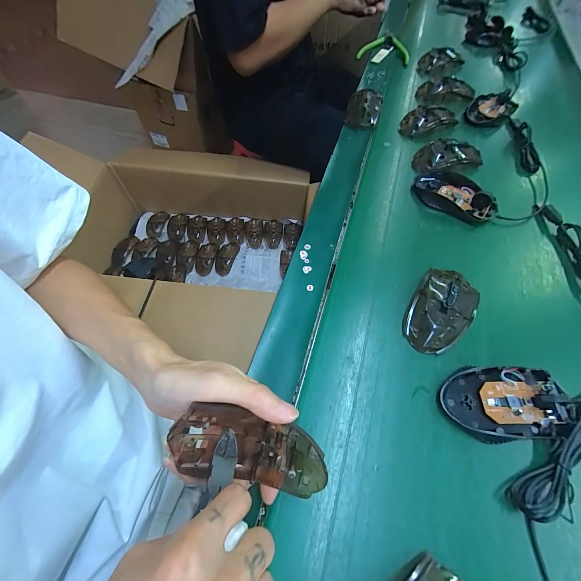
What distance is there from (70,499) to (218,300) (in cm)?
39.6

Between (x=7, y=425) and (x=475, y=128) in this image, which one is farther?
(x=475, y=128)

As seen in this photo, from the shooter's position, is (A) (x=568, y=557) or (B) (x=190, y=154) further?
(B) (x=190, y=154)

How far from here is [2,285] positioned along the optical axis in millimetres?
221

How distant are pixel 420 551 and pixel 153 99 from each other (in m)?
1.74

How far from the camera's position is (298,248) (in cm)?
35.0

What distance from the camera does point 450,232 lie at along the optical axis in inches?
14.39

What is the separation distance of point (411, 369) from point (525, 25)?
1025 millimetres

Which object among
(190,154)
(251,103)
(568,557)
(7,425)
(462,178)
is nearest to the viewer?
(568,557)

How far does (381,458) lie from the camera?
237mm

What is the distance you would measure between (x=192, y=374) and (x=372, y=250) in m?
0.26

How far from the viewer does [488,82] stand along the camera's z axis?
2.043 ft

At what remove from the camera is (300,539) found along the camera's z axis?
214 millimetres

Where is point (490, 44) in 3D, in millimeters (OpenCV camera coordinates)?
(473, -584, 649)

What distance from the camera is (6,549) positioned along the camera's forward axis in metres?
0.22

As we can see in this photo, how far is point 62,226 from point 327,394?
0.33 metres

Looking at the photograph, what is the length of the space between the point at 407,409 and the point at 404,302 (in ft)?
0.38

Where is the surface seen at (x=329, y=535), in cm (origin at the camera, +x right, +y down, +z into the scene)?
(3.1, 19.0, 21.3)

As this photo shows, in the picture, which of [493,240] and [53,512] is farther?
[493,240]

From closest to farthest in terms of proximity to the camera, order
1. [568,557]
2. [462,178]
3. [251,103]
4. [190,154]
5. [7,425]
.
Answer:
[568,557], [7,425], [462,178], [190,154], [251,103]

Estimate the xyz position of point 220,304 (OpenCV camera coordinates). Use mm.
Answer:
(-161, 32, 624)

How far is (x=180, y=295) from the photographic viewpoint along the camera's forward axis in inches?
24.57

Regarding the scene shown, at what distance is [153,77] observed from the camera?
41.56 inches
